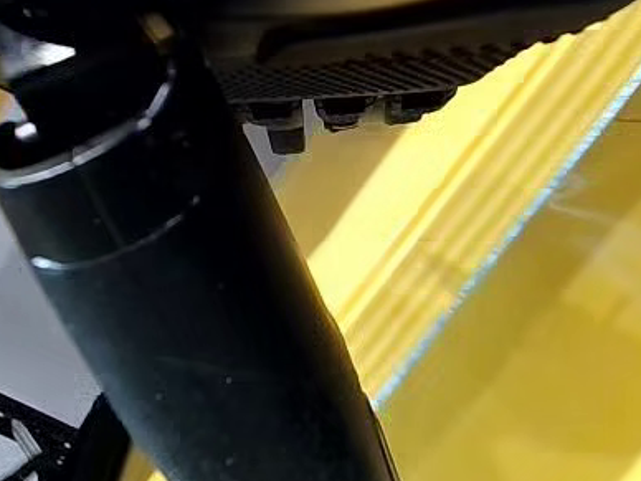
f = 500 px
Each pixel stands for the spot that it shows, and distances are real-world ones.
point-to-point distance the spot at pixel (98, 339)–the spot at pixel (359, 95) - 58mm
point-to-point distance the spot at pixel (184, 402)–the spot at pixel (268, 432) - 14mm
point-to-point distance the spot at pixel (412, 113)–the spot at pixel (362, 435) - 67mm
farther item, the spot at pixel (268, 432) vs the spot at pixel (412, 113) - the spot at pixel (412, 113)
depth reading for the spot at pixel (98, 339) - 66mm
more distant: the spot at pixel (223, 42) or the spot at pixel (359, 95) - the spot at pixel (359, 95)
